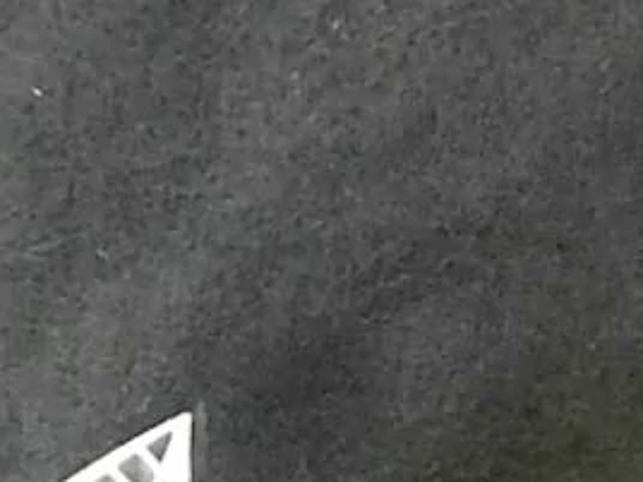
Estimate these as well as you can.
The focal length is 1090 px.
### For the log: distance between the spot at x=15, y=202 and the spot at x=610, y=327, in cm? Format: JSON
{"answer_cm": 7.6}

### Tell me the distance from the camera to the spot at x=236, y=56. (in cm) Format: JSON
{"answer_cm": 13.7}

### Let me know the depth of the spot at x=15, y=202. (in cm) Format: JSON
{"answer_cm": 13.6}

